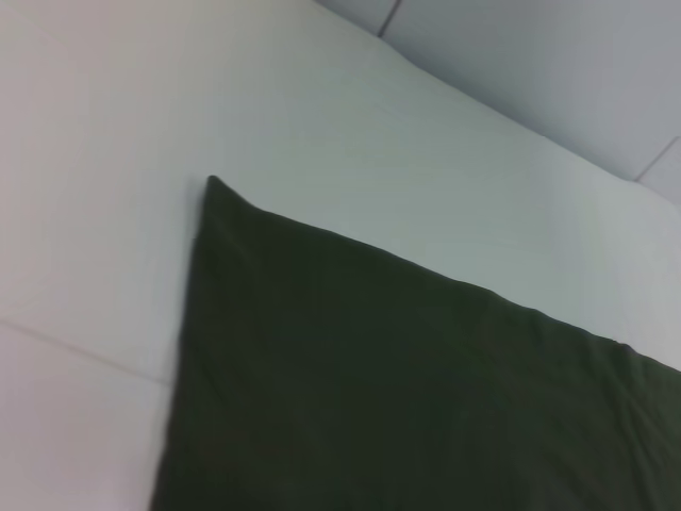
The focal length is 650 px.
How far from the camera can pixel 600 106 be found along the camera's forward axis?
2.571 feet

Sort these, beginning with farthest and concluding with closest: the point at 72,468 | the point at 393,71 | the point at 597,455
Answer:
the point at 393,71 > the point at 597,455 > the point at 72,468

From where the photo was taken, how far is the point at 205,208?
1.294 ft

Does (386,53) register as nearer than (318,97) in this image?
No

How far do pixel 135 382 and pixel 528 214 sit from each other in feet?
1.45

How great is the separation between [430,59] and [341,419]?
0.54 m

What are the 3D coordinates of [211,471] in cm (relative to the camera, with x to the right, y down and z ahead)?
(-5.2, 9.0, 27.7)

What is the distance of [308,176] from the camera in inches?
19.10

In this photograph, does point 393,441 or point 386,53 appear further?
point 386,53

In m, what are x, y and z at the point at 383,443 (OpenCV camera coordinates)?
(0.026, 0.094, 0.333)

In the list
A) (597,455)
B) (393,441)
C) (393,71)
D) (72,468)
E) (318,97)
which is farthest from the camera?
(393,71)

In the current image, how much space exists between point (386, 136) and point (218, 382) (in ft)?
1.14

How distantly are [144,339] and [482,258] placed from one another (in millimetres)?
301

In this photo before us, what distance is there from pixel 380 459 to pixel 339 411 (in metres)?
0.03

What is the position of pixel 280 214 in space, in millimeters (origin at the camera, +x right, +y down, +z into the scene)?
(-35, -30, 433)

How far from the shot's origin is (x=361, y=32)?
74.9 centimetres

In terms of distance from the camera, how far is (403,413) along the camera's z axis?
0.36m

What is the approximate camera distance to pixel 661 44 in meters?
0.73

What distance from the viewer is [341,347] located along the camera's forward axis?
14.49 inches

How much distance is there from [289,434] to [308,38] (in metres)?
0.47

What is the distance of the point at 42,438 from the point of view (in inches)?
10.06

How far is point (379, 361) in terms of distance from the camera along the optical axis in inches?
14.78
